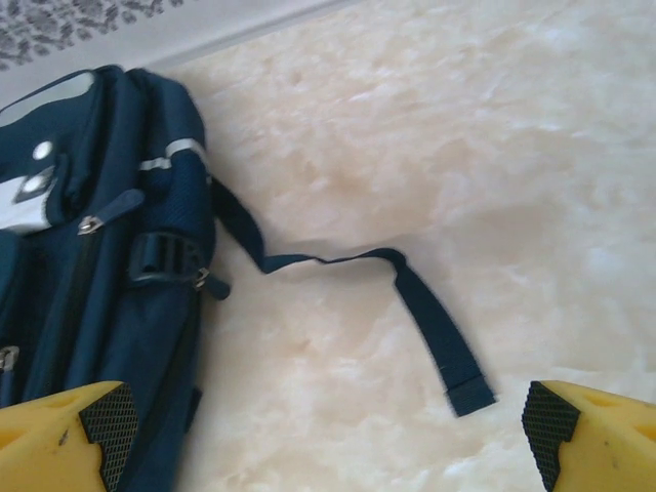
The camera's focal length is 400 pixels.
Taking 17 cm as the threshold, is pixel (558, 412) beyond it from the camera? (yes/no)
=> No.
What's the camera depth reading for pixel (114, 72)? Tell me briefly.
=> That's 33.7 cm.
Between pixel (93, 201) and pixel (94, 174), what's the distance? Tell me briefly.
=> The distance is about 2.7 cm.
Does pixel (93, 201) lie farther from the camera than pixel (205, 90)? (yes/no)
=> No.
